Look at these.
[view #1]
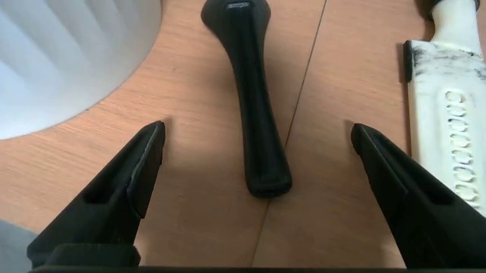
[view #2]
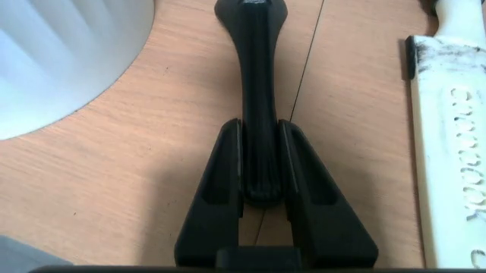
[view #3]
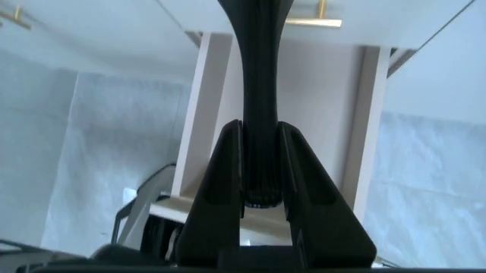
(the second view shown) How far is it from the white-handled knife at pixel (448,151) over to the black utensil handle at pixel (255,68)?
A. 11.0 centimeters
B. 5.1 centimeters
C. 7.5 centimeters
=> A.
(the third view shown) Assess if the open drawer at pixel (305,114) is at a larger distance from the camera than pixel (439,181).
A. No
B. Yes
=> A.
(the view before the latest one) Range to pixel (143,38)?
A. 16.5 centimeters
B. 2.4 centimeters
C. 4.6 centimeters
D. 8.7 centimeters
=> A.
